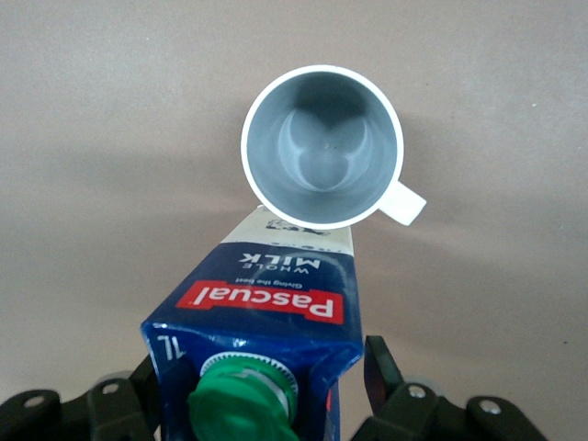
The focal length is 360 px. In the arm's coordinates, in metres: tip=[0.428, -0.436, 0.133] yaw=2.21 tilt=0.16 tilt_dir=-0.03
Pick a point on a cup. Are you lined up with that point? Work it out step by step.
Cup: pixel (323, 144)
Going straight down, the gripper lands at: (301, 263)
Gap right in the picture ≈ 0.019 m
Gap up in the picture ≈ 0.096 m
Picture right, in the arm's axes = (cos(yaw), sin(yaw)) = (cos(2.21), sin(2.21)) = (-0.597, 0.803)
Picture up, in the arm's axes = (-sin(yaw), cos(yaw)) = (-0.803, -0.597)
Move = gap right · picture right + gap up · picture up = 0.019 · (-0.597, 0.803) + 0.096 · (-0.803, -0.597) = (-0.088, -0.042) m
Target = tip + move = (0.428, -0.436) + (-0.088, -0.042) = (0.340, -0.478) m
Length of the move = √((-0.088)² + (-0.042)²) = 0.098 m
Lined up (within 0.02 m)? 0.098 ≥ 0.02, so no
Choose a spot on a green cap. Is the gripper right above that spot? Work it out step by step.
Green cap: pixel (242, 400)
Going straight down, the gripper lands at: (301, 263)
Gap right in the picture ≈ 0.001 m
Gap up in the picture ≈ 0.025 m (measured parallel to the ground, though from here the point appears below the landing spot)
Picture right, in the arm's axes = (cos(yaw), sin(yaw)) = (cos(2.21), sin(2.21)) = (-0.597, 0.803)
Picture up, in the arm's axes = (-sin(yaw), cos(yaw)) = (-0.803, -0.597)
Move = gap right · picture right + gap up · picture up = 0.001 · (-0.597, 0.803) + 0.025 · (-0.803, -0.597) = (-0.021, -0.014) m
Target = tip + move = (0.428, -0.436) + (-0.021, -0.014) = (0.407, -0.450) m
Length of the move = √((-0.021)² + (-0.014)²) = 0.025 m
Lined up (within 0.02 m)? 0.025 ≥ 0.02, so no
